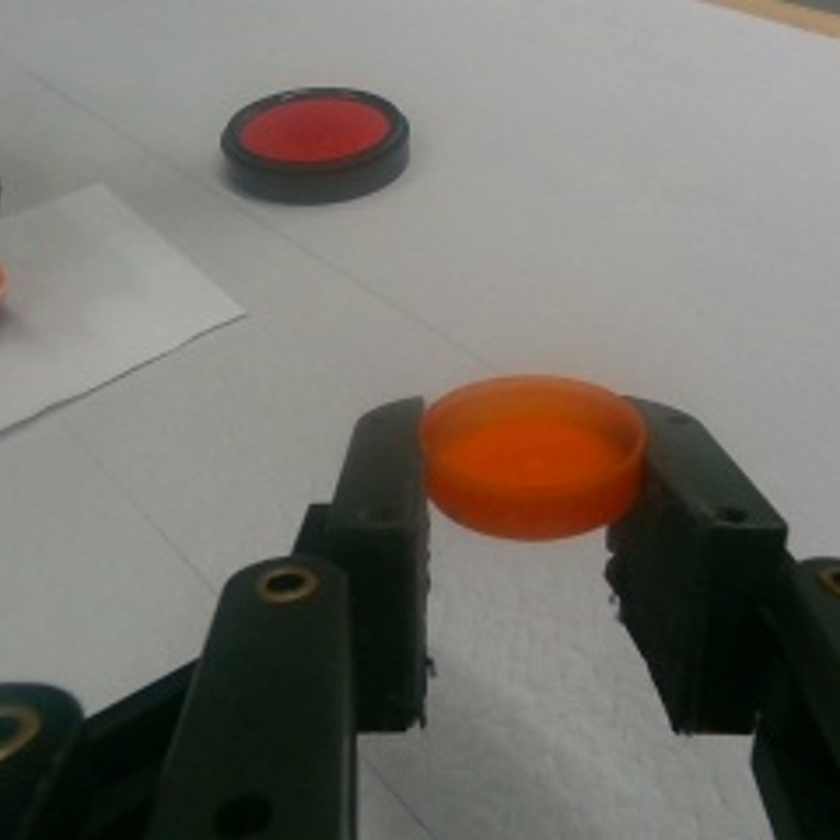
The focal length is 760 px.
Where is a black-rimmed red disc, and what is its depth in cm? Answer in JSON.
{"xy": [316, 138], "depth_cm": 27.6}
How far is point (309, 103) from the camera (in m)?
0.296
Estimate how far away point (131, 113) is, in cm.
31.9
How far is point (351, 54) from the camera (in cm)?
36.1
